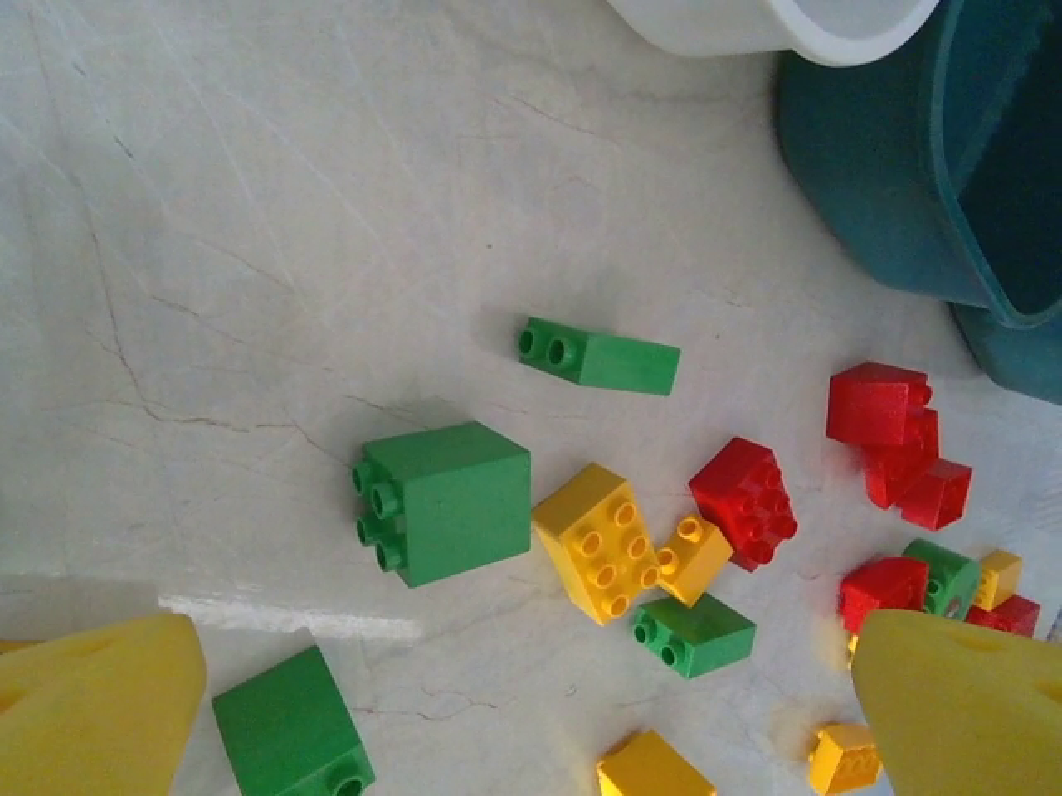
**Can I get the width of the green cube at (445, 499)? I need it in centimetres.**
5.0cm

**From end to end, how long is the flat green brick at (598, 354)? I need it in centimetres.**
5.0cm

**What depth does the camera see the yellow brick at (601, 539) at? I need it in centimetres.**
22.2cm

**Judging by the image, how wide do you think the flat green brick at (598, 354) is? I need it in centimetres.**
1.6cm

